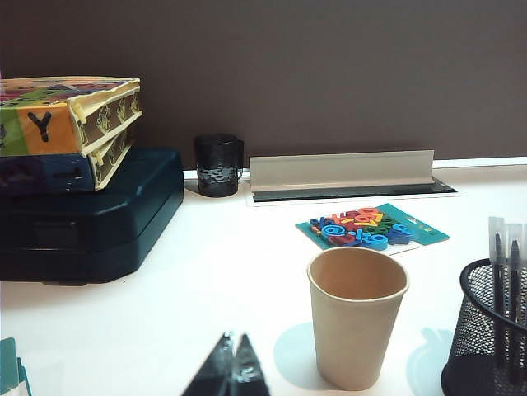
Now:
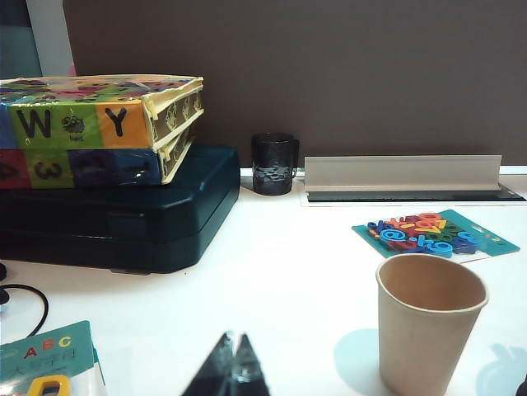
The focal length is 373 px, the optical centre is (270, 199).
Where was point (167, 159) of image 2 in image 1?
[100, 164]
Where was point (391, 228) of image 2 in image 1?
[332, 223]
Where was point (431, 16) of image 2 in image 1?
[363, 19]
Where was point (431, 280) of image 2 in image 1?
[360, 271]
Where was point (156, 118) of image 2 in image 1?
[84, 121]
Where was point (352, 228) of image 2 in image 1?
[296, 225]
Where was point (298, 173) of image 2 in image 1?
[244, 174]
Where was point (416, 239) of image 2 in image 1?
[354, 233]
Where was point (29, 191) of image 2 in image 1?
out of view
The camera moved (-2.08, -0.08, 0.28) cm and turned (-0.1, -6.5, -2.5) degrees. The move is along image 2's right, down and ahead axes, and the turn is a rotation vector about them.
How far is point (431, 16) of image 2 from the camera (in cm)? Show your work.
Same point in image 1: (363, 19)
Lens distortion: small
With the camera's turn undone = (363, 19) rotated by (0.1, 6.5, 2.5) degrees = (418, 17)
Disparity in x = 418 - 431 = -13 px
Pixels from centre = 418 - 270 = 148 px
Depth = (focal length × move right - pixels from centre × move ahead) / disparity = (373 × (-2.08) - 148 × 0.28) / (-13) = (-775.84 - 41.44) / (-13) = -817.28 / (-13) = 62.9 cm
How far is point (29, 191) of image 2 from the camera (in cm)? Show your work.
Same point in image 1: out of view, so can't triangulate
Depth ≈ 45.0 cm
